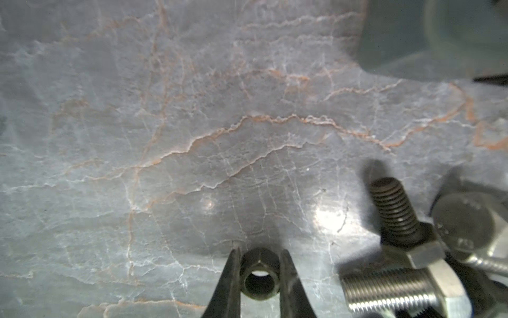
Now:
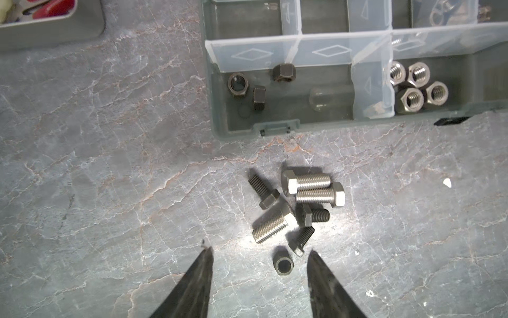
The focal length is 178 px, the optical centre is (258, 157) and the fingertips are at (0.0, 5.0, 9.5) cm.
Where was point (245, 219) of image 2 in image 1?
[331, 252]
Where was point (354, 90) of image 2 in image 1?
out of view
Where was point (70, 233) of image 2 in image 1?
[2, 188]
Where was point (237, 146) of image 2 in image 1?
[368, 103]
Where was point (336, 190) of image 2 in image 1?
out of view
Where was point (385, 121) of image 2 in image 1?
out of view
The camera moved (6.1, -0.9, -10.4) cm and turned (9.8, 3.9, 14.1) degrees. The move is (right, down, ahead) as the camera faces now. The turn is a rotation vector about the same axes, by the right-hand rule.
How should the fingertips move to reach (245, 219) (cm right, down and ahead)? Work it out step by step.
Same point in image 1: (331, 252)
Lens distortion: small
Without the rotation = (331, 252) rotated by (-9.8, -3.9, -14.1) degrees = (350, 269)
Shift in x = 350 - 245 = 105 px
Pixels from centre = 350 - 258 = 92 px
Depth = (focal length * move right - pixels from centre * move ahead) / shift = (178 * 6.1 - 92 * (-10.4)) / 105 = (1085.8 - (-956.8)) / 105 = 2042.6 / 105 = 19.5 cm
Right of the camera ≈ -1.4 cm
Down from the camera ≈ 6.3 cm
Offset = (right, down, depth) - fingertips = (-1.4, 6.3, 19.5) - (0.0, 5.0, 9.5) = (-1.4, 1.3, 10.0) cm
Would the fingertips close on that exact spot? no
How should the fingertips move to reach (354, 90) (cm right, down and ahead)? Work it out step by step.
Same point in image 1: out of view, so can't triangulate
Estimated depth ≈ 18.7 cm
Right of the camera ≈ 10.1 cm
Down from the camera ≈ -6.6 cm
Offset = (right, down, depth) - fingertips = (10.1, -6.6, 18.7) - (0.0, 5.0, 9.5) = (10.1, -11.6, 9.2) cm
Would the fingertips close on that exact spot? no
